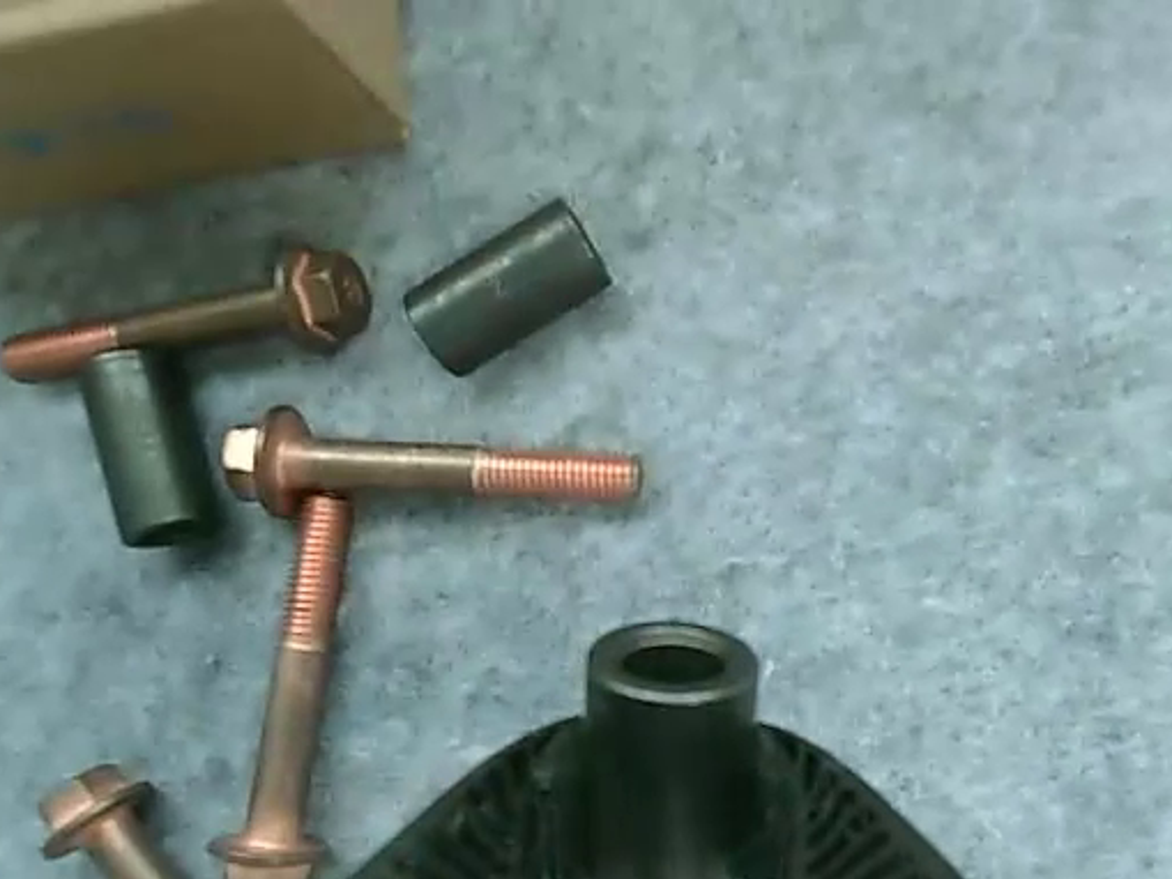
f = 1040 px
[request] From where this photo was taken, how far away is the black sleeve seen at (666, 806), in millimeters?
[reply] I'd estimate 107 millimeters.
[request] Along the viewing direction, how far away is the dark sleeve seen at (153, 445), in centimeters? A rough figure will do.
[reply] Maybe 19 centimeters.
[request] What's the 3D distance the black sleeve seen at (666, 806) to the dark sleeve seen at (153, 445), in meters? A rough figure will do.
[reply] 0.14 meters or so.
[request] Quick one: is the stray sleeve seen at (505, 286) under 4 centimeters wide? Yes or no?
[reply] Yes.
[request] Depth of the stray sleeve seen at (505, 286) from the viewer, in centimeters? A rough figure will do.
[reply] The camera is 18 centimeters from the stray sleeve seen at (505, 286).
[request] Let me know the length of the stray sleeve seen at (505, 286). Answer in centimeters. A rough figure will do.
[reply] Around 3 centimeters long.
